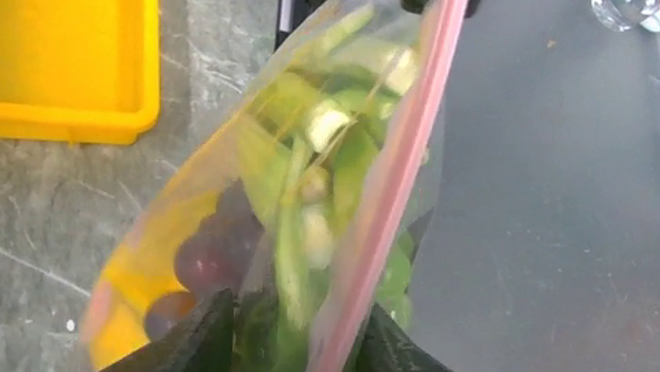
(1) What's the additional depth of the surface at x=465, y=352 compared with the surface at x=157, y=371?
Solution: 434 mm
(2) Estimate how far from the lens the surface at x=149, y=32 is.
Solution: 470 mm
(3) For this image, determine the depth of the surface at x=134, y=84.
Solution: 492 mm
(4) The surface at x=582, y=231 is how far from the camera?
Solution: 631 mm
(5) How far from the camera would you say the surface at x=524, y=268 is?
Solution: 584 mm
